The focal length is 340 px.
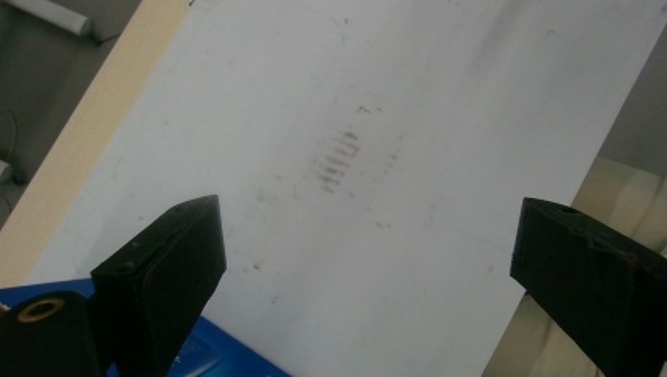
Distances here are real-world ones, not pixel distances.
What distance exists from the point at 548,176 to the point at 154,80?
1.557 feet

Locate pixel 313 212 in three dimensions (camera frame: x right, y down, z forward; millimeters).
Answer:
(-22, 27, 383)

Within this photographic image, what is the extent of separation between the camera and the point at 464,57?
1.260 feet

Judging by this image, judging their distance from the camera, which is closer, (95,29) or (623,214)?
(623,214)

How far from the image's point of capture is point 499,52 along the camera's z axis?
38.0 cm

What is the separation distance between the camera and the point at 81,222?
41.9 cm

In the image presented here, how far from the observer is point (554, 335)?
0.455 meters

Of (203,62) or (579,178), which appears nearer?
(579,178)

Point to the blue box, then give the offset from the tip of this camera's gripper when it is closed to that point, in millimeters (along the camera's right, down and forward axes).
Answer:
(216,354), offset (-123, 152, 214)

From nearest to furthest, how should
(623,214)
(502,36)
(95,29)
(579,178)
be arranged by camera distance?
(579,178) < (502,36) < (623,214) < (95,29)

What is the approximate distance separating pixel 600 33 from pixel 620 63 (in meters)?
0.039

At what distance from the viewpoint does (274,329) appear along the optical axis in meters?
0.372

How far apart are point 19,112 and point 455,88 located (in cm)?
156.5

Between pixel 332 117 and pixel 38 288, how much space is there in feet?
1.057

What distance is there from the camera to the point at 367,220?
37.5 cm

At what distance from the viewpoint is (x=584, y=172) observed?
35.5cm

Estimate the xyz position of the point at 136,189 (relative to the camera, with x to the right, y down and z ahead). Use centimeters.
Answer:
(-24.1, 0.0, 41.4)

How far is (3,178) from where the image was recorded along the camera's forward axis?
1.216 metres
